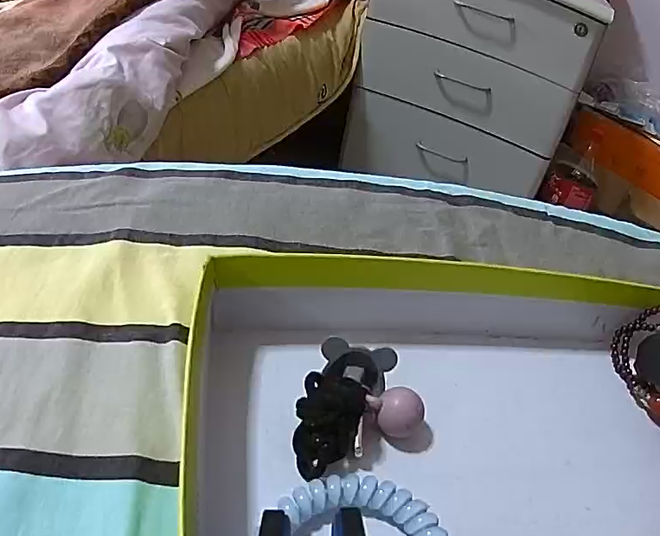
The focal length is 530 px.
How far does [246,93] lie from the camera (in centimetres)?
72.2

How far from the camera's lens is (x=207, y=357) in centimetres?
15.8

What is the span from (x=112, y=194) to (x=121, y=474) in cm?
14.1

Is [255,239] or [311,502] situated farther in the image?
[255,239]

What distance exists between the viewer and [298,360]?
0.17 metres

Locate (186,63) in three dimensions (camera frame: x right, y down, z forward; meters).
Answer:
(-0.174, -0.266, 0.624)

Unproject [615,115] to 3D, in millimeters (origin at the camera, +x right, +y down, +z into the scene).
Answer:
(631, -375, 1045)

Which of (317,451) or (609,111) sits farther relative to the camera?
(609,111)

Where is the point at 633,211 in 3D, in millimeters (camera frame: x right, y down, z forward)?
(646, -153, 1013)

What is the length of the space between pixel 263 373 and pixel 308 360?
16 mm

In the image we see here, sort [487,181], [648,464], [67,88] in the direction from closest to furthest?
[648,464]
[67,88]
[487,181]

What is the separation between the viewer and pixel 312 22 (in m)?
0.84

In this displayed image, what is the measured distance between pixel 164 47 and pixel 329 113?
1.804ft

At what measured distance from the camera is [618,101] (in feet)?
3.52

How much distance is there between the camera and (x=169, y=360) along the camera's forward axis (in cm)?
16.7

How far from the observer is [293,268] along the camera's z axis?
0.17m

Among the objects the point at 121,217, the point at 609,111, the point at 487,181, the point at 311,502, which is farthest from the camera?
the point at 609,111

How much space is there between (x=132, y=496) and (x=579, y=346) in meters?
0.18

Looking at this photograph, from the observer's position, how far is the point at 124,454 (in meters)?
0.14

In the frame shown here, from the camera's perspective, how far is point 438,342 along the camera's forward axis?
0.620 ft

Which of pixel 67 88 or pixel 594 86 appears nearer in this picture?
pixel 67 88

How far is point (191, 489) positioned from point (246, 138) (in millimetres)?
700

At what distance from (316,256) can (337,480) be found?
6.9 centimetres
